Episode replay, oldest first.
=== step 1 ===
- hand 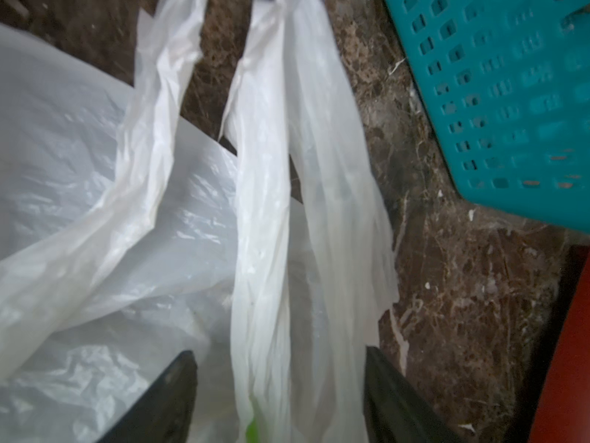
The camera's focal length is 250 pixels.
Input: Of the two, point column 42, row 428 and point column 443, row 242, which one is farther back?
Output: point column 443, row 242
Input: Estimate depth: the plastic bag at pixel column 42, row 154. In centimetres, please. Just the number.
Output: 8.6
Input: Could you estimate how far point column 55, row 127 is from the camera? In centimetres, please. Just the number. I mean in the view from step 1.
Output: 8.7
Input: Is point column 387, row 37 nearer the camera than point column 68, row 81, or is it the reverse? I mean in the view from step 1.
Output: point column 68, row 81
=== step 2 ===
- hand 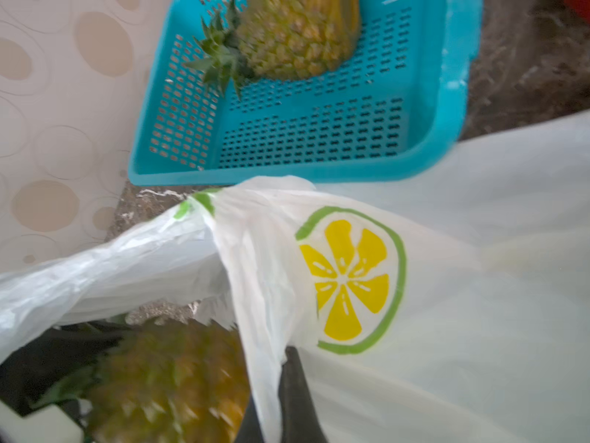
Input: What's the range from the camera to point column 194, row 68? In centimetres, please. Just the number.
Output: 34.2
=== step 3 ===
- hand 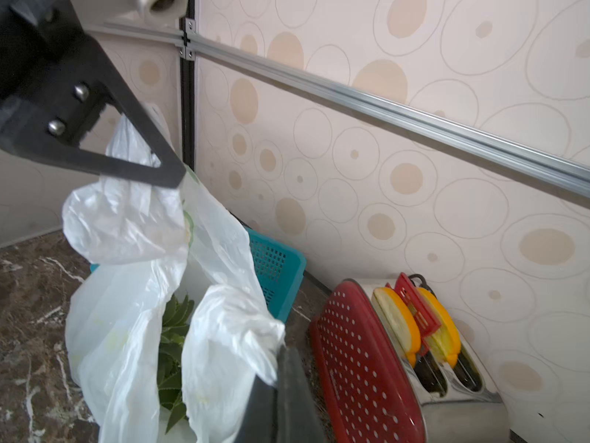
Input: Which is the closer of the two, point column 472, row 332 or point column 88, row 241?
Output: point column 88, row 241
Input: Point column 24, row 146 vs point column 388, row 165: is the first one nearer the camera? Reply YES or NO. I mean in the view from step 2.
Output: NO
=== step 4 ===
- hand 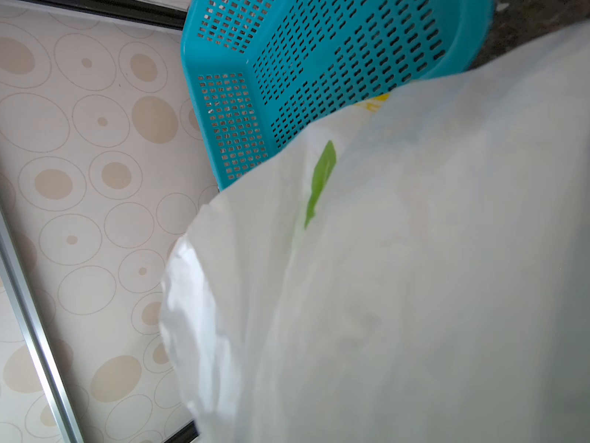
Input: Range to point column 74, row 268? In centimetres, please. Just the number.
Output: 50.9
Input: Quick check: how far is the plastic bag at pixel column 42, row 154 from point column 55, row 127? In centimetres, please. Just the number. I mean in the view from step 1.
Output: 1.1
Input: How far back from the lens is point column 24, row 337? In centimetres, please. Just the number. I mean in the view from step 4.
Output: 45.0
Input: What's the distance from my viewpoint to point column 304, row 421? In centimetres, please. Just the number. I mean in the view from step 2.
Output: 6.3
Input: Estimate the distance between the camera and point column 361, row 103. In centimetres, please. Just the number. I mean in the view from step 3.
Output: 46.5
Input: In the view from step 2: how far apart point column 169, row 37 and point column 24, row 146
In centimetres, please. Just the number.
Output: 36.6
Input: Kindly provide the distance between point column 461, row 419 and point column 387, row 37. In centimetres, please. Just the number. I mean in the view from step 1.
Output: 23.4
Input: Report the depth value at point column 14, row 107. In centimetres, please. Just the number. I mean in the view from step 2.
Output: 41.1
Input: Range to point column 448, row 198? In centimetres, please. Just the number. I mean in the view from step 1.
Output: 16.7
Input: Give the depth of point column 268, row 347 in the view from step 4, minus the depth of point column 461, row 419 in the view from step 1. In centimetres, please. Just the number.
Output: -9.4
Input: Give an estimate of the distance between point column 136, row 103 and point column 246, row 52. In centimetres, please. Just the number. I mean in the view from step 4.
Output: 33.2
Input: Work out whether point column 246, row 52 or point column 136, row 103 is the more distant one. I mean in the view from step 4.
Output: point column 136, row 103
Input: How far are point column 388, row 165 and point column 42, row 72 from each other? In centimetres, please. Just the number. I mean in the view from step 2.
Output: 63.3
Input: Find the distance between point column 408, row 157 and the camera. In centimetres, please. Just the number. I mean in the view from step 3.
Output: 47.7
